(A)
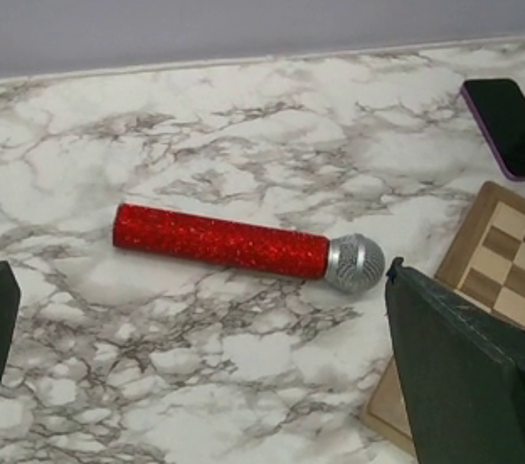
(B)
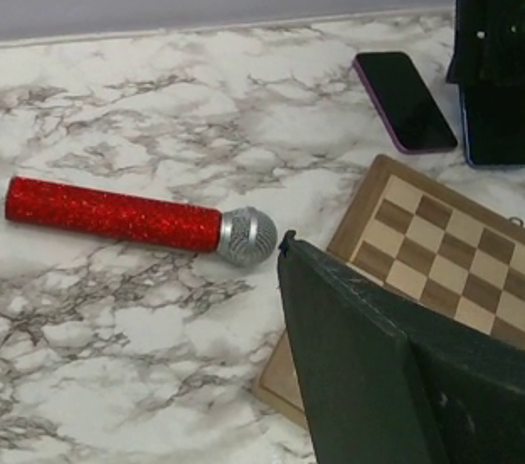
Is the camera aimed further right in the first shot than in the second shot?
no

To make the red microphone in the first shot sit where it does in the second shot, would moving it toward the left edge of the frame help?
yes

